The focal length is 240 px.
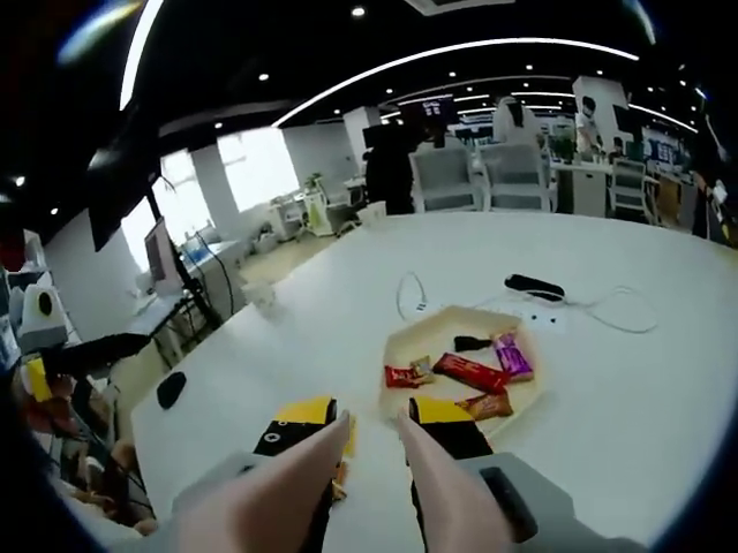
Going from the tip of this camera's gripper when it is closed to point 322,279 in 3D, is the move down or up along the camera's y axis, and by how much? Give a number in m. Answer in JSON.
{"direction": "up", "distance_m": 0.072}

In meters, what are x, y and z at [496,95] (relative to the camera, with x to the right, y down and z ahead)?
(1.003, -1.547, 1.326)

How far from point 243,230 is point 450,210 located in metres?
4.052

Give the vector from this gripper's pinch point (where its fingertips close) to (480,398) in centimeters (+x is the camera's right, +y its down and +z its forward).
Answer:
(10.6, 6.7, 9.9)

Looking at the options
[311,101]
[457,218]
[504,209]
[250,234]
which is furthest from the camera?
[250,234]

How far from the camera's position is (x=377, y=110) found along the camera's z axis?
502.0 cm

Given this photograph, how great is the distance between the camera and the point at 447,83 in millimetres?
3789

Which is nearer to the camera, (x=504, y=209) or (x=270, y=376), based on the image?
(x=270, y=376)

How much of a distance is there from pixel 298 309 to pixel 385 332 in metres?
0.240

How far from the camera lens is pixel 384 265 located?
2.016ft

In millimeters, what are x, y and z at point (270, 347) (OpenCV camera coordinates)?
(-199, 120, 435)

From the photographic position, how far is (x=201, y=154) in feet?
10.639

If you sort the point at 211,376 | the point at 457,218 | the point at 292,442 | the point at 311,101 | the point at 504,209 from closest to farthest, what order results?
the point at 292,442 → the point at 211,376 → the point at 457,218 → the point at 504,209 → the point at 311,101

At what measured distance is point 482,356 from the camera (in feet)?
0.932

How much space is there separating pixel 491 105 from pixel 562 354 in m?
6.675

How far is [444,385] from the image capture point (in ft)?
0.879

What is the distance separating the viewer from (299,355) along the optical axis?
39.4 cm

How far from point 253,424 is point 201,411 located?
0.448ft

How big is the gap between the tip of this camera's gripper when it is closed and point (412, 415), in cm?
3.6

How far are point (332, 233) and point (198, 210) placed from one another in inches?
101.98

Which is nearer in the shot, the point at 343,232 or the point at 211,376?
the point at 211,376

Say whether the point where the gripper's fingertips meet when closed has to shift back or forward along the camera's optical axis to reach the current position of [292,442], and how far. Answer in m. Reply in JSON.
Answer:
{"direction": "back", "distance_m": 0.065}

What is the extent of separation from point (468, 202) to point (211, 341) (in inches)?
69.27

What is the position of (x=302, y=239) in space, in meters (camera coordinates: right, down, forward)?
(-1.258, -0.843, 4.222)

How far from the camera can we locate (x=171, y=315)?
1.680ft

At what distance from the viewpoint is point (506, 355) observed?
25.7 cm

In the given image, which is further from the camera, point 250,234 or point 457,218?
point 250,234
